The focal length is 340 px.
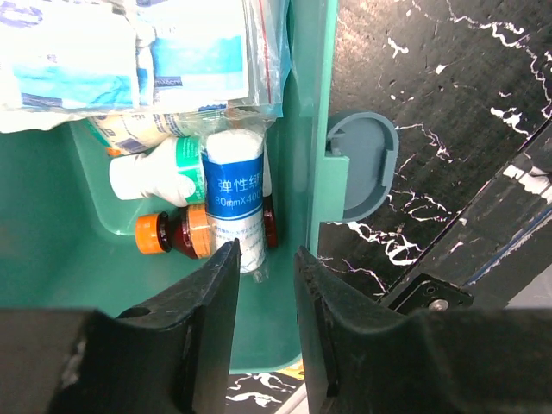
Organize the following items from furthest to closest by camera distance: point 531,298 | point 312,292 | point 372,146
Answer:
point 531,298 > point 372,146 > point 312,292

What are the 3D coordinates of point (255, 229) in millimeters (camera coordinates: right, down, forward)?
(-8, 11, 190)

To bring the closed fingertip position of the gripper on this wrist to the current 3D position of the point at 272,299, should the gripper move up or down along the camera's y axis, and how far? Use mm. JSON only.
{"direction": "down", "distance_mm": 36}

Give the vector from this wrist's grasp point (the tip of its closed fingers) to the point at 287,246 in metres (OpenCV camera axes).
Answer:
(0.013, 0.004, 0.066)

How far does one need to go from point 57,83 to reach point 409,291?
325 mm

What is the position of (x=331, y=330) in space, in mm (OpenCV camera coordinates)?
(13, 26, 71)

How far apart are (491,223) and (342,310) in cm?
28.0

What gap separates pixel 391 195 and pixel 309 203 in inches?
6.37

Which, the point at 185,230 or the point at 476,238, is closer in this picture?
the point at 185,230

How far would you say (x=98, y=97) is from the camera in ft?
0.456

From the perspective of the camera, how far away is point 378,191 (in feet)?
0.488

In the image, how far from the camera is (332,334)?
0.070 meters

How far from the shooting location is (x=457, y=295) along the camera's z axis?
0.337 m

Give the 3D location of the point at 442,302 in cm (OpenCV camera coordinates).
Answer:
(17.5, 9.4, 33.9)

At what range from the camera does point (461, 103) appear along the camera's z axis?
9.31 inches

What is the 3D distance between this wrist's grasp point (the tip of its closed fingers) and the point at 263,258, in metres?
0.062

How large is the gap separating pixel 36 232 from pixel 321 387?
188 millimetres

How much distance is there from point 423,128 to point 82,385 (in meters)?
0.258

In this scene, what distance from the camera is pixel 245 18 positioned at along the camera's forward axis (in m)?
0.134

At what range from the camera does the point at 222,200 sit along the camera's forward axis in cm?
17.5

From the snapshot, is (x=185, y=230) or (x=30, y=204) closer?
(x=30, y=204)

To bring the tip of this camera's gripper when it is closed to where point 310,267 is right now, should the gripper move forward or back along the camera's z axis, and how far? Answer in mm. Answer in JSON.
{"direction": "back", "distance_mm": 35}

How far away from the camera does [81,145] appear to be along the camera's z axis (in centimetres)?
23.3

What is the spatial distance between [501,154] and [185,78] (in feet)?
0.803

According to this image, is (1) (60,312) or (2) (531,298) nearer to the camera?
(1) (60,312)

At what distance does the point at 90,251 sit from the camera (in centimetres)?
25.0

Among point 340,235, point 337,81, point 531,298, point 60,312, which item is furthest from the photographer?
point 531,298
